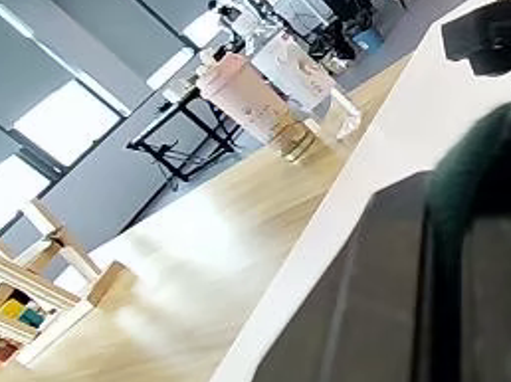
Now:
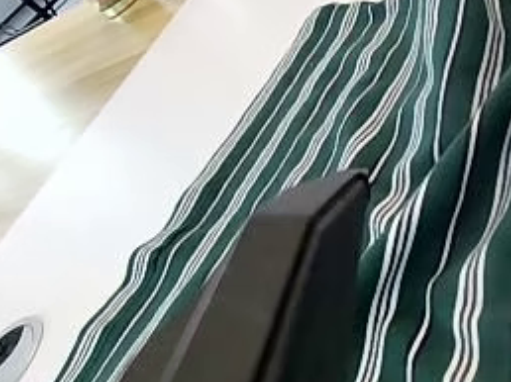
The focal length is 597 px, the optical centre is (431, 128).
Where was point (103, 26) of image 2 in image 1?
[285, 169]
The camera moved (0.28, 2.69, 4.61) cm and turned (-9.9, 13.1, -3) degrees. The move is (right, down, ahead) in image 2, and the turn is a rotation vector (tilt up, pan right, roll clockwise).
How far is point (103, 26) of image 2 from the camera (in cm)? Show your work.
Match in image 1: (285, 169)
Lens distortion: small
With the camera's turn undone = (285, 169) rotated by (9.9, -13.1, 3) degrees = (128, 52)
Shift in y = 52 - 26 = 26 px
Pixels from centre = 52 - 128 = -76 px
Depth = (focal length * move down - pixels from centre * move ahead) / shift = (597 * 2.69 - (-76) * 4.61) / 26 = (1605.93 - (-350.36)) / 26 = 1956.29 / 26 = 75.2 cm
